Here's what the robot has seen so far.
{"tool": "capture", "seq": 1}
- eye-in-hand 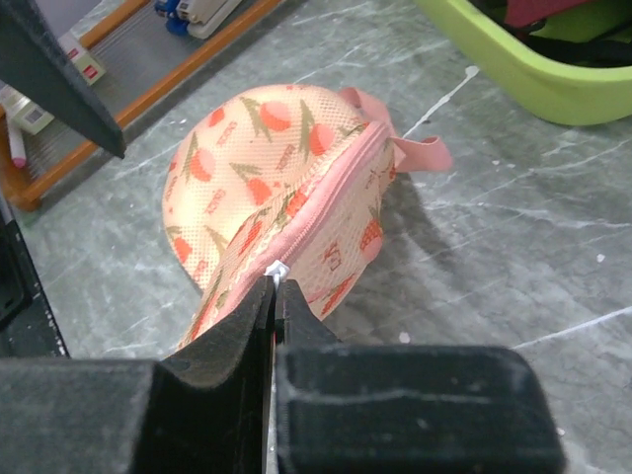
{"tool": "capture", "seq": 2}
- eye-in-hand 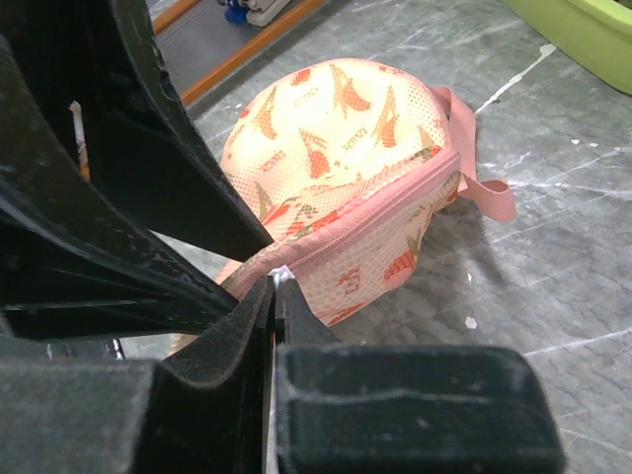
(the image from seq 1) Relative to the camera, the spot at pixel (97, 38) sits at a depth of 51.5 centimeters.
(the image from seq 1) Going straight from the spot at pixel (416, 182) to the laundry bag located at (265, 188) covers 17.1 centimeters.
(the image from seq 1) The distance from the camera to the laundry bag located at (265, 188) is 19.4 centimeters.
